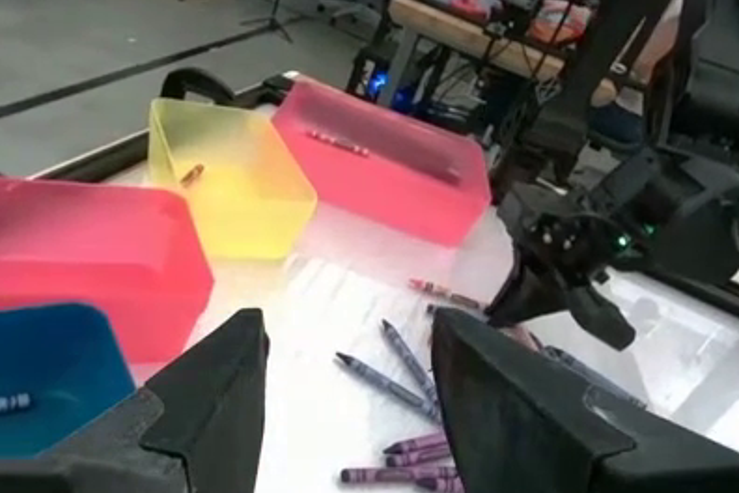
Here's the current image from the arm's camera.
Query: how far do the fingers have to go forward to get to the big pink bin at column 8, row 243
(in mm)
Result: 313 millimetres
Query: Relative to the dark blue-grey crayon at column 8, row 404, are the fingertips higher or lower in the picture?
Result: higher
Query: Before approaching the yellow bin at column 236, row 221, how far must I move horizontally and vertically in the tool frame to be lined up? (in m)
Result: 0.060 metres left / 0.111 metres down
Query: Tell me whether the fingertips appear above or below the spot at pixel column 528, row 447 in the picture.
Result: above
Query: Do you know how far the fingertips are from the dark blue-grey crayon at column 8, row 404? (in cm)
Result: 29.3 centimetres
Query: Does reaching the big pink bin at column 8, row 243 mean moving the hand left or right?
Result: left
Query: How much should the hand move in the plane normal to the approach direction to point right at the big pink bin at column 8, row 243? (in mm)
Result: 219 millimetres left / 102 millimetres down
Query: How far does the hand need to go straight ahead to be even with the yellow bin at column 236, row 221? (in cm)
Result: 39.0 centimetres
